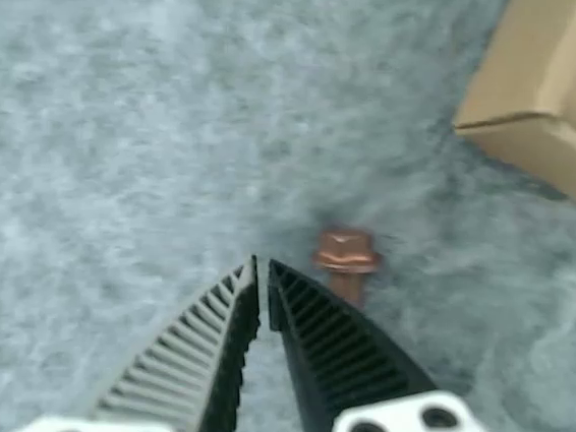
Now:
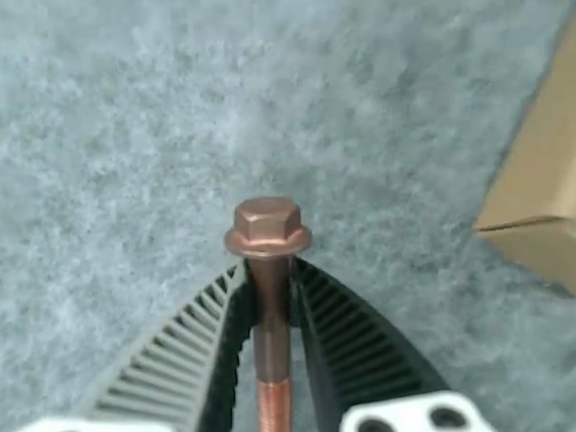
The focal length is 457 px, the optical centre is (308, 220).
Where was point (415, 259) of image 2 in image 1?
[388, 162]
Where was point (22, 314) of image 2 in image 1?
out of view
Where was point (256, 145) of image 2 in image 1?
[199, 39]
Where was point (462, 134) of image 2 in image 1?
[444, 11]
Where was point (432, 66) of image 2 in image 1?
out of view
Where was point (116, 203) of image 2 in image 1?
[47, 116]
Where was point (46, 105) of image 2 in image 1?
out of view
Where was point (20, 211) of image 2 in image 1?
out of view
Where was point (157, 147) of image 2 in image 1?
[84, 48]
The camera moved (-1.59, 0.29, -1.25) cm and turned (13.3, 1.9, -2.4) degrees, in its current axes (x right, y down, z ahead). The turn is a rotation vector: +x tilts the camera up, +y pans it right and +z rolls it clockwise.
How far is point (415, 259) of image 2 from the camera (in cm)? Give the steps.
Match in image 1: (388, 162)
Lens distortion: small
Without the rotation = (388, 162) rotated by (-13.3, -1.9, 2.4) degrees = (372, 272)
Disparity in x = 372 - 415 = -43 px
Pixels from centre = 372 - 308 = 64 px
Depth = (focal length · move right - pixels from centre · move ahead) / disparity = (457 · (-1.59) - 64 · (-1.25)) / (-43) = (-726.63 - (-80)) / (-43) = -646.63 / (-43) = 15.0 cm
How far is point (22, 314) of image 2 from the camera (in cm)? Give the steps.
Match in image 1: out of view, so can't triangulate
Depth ≈ 12.7 cm
